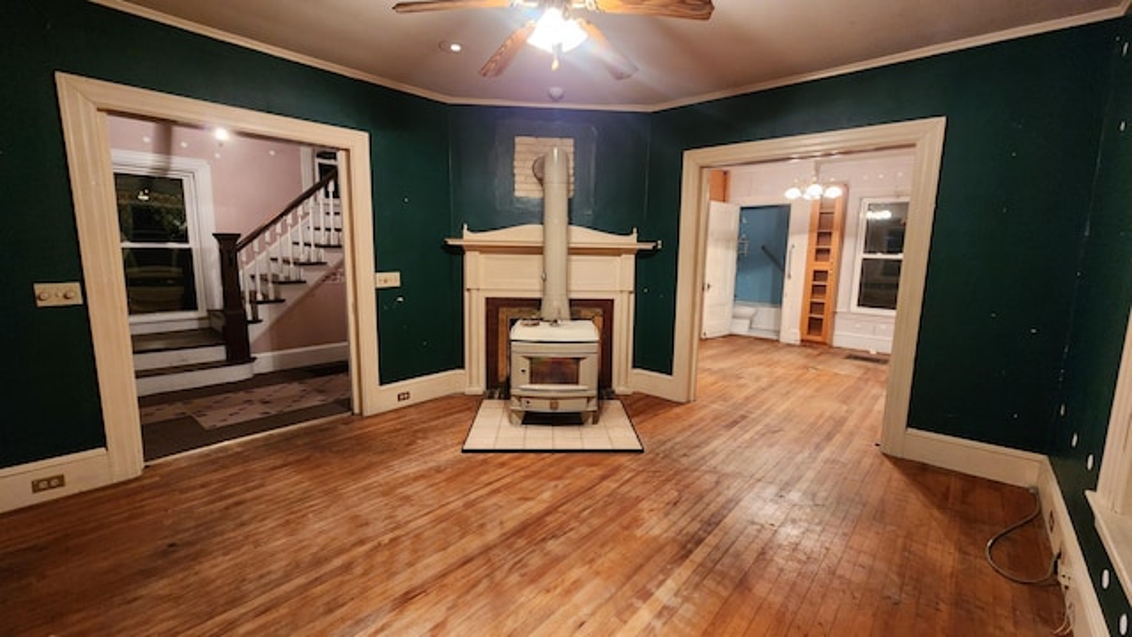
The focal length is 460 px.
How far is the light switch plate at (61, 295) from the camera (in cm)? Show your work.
Endpoints: (33, 295), (82, 293)
Actual size ≈ 25.0 cm
Apparent size = √((82 − 33)² + (295 − 293)²) = 49 px
Distance = focal length × actual size ÷ apparent size = 460 × 25.0 ÷ 49 = 234.7 cm
